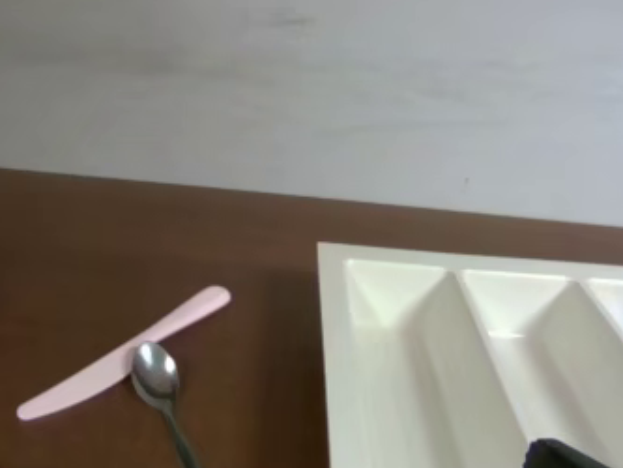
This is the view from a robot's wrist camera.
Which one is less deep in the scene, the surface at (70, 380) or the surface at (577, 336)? surface at (70, 380)
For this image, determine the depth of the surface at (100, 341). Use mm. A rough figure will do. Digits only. 383
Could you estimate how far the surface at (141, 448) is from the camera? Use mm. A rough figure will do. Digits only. 308
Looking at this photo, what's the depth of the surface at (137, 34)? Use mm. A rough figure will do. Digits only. 565
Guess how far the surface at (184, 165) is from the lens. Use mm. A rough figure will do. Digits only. 616
